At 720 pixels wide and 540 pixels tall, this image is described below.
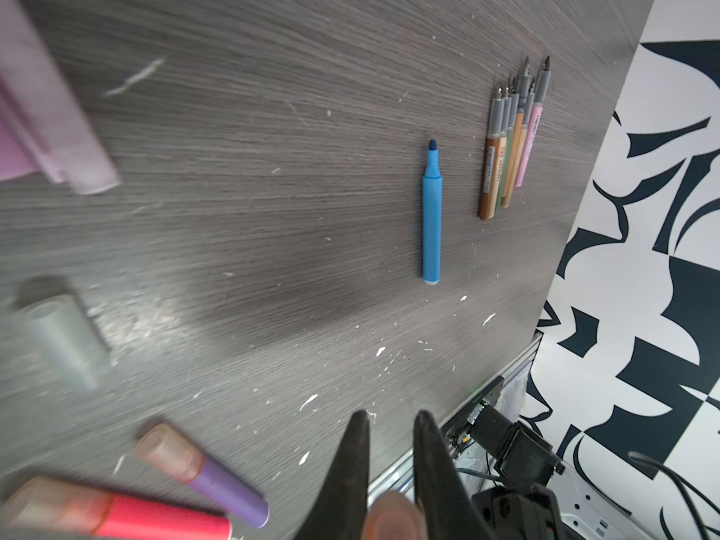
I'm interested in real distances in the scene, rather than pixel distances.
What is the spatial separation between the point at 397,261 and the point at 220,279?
0.448ft

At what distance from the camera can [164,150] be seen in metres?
0.132

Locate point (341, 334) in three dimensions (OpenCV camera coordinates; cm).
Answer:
(-1.3, 4.7, 24.4)

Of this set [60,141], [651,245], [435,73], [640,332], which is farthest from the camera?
[640,332]

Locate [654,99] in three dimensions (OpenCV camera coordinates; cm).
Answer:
(53.4, -28.9, 48.4)

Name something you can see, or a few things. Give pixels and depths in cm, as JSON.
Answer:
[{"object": "blue pen", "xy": [431, 220], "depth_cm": 24.4}]

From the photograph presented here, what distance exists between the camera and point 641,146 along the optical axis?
509 millimetres

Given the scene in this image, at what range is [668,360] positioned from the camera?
533 mm

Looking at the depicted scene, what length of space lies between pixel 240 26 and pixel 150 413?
0.596 feet

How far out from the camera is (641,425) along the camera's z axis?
584 mm

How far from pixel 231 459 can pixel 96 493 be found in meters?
0.071

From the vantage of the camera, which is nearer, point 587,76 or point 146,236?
point 146,236

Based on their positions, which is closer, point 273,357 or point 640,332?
point 273,357

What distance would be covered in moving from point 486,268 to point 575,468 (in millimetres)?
670

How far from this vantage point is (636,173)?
0.522 meters

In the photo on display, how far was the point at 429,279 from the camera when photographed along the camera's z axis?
277 millimetres

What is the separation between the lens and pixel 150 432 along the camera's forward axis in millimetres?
176

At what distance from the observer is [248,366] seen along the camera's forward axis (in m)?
0.200
